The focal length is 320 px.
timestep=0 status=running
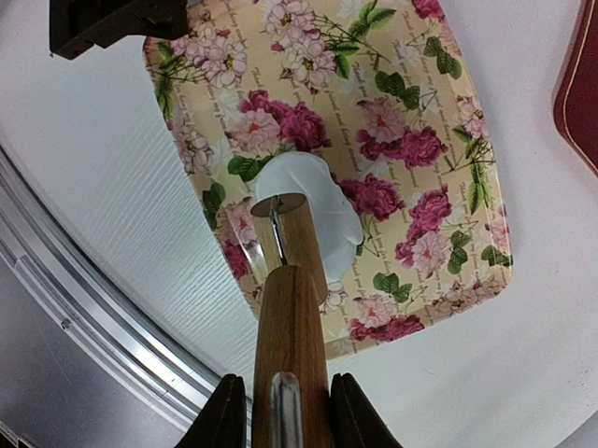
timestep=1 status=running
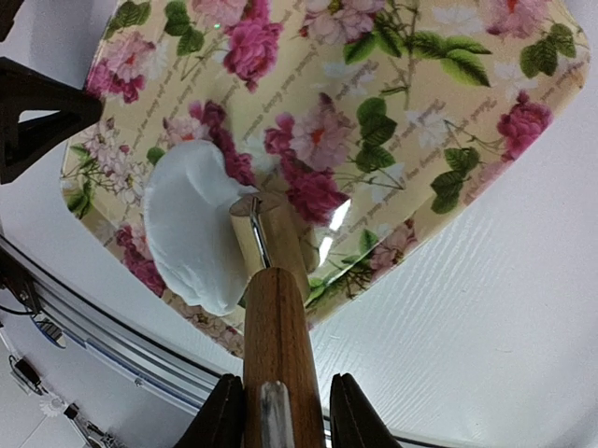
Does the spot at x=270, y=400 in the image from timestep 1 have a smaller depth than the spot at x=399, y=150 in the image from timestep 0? Yep
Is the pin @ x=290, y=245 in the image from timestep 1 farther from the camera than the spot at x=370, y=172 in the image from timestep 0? Nope
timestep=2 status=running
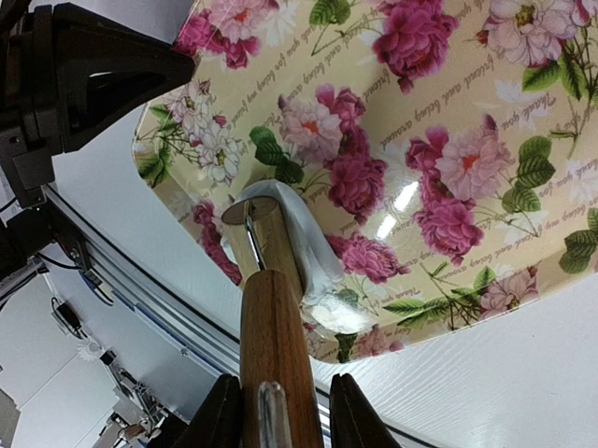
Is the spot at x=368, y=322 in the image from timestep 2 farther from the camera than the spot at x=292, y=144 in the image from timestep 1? Yep
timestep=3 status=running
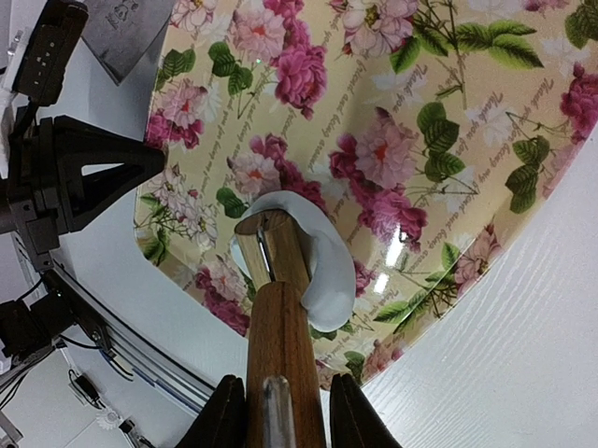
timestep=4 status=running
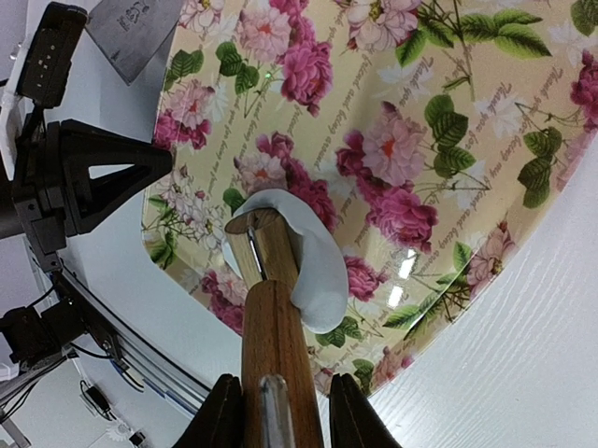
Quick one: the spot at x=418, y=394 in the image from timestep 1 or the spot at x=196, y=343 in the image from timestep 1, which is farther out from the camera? The spot at x=196, y=343 in the image from timestep 1
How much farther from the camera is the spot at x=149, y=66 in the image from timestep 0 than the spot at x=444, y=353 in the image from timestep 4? 43 mm
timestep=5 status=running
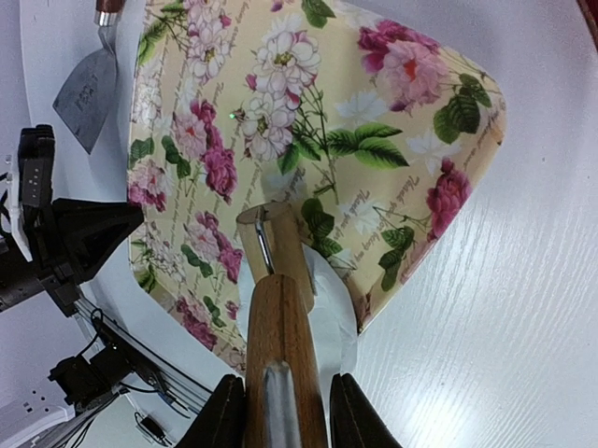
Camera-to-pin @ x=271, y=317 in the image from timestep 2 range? 109 mm
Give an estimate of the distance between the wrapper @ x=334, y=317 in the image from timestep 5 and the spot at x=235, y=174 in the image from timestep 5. 103 mm
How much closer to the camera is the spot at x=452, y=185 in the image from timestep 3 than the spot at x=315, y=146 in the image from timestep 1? 27 mm
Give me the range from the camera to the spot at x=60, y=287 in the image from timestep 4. 438 mm
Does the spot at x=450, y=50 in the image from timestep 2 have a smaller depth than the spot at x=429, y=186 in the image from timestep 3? Yep
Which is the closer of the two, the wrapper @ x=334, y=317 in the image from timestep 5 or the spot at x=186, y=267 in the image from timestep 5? The wrapper @ x=334, y=317 in the image from timestep 5
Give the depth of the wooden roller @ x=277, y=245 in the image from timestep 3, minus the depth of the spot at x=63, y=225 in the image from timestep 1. -105 mm
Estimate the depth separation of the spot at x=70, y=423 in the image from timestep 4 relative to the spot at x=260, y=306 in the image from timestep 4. 734 mm
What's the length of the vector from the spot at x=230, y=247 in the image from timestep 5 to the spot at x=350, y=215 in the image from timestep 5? 99 mm
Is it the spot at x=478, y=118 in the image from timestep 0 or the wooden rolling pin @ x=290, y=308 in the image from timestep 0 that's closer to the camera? The wooden rolling pin @ x=290, y=308 in the image from timestep 0
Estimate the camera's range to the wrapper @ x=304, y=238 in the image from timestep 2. 159 mm
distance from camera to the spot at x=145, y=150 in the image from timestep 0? 230 mm
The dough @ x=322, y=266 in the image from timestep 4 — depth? 152 mm
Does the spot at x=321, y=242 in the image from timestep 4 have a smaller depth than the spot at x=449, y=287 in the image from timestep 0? Yep
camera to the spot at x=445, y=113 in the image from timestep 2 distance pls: 116 mm
